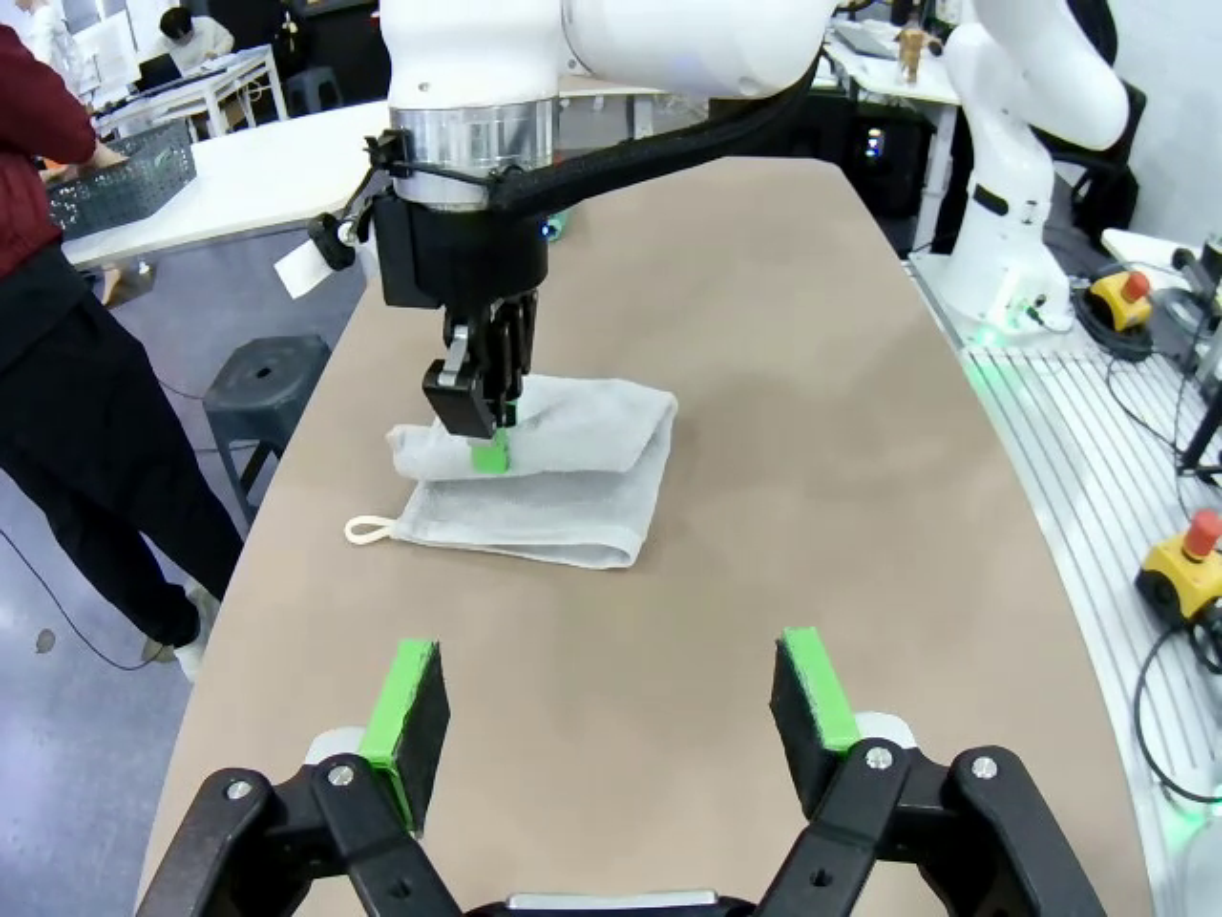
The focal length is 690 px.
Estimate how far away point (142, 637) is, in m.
1.415
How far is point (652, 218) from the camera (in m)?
0.792
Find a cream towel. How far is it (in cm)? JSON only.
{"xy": [575, 480], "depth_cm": 50.6}
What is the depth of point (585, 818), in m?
0.336
